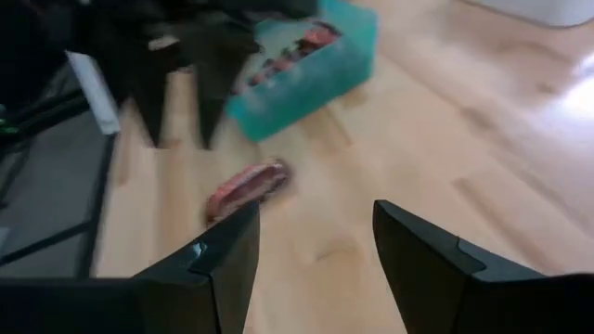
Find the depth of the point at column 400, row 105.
Roughly 12.1 inches.

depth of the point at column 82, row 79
Maybe 17.5 inches.

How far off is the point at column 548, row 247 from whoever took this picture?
It's 7.4 inches away.

